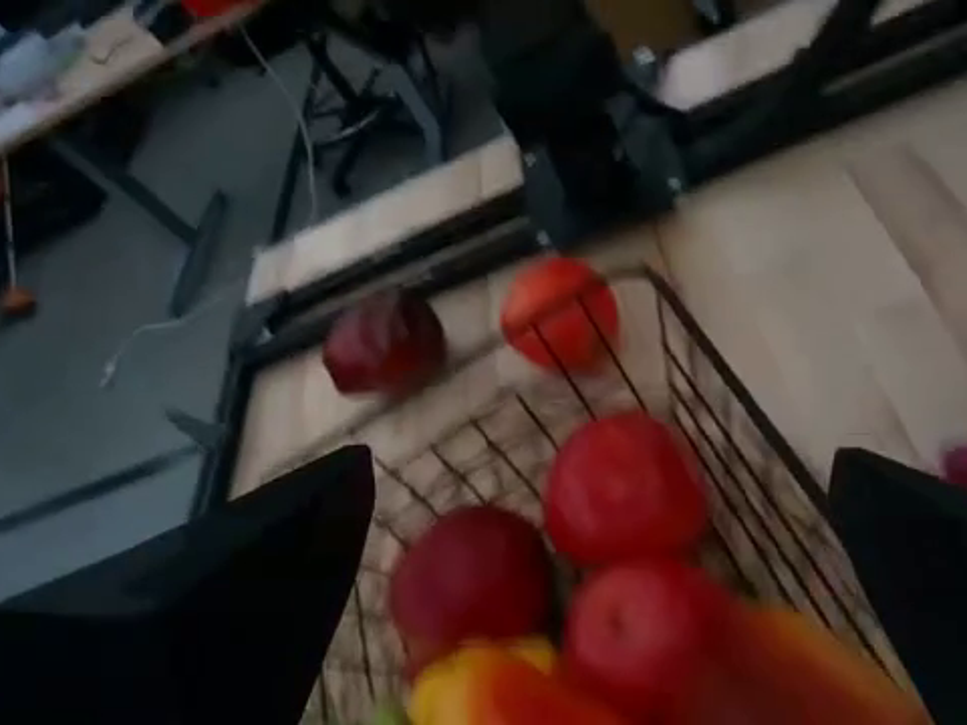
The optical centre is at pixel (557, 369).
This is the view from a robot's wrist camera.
### What is the camera-relative position of the red apple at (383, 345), in cm, with the axes x right, y down, z forward?
(-12.3, -1.7, 46.5)

